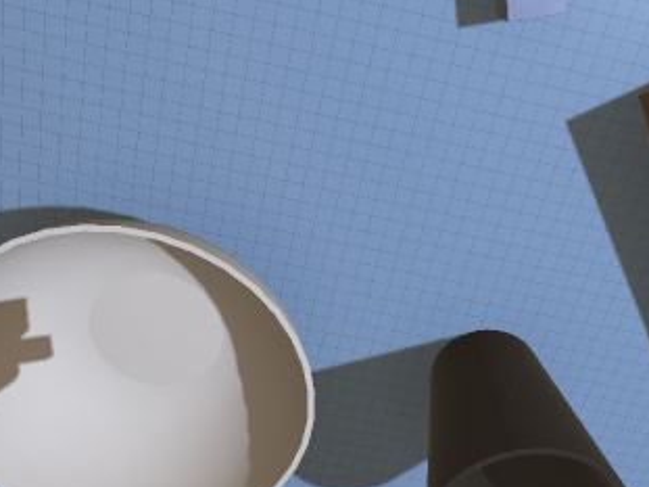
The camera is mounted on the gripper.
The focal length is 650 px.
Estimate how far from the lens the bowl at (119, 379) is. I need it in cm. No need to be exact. approx. 37 centimeters
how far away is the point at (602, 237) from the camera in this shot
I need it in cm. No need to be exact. approx. 33 centimeters
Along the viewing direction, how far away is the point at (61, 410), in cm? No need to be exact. approx. 36 centimeters
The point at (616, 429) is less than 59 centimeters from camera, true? yes
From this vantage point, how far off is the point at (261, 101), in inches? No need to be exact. approx. 12 inches
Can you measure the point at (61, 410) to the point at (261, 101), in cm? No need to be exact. approx. 20 centimeters
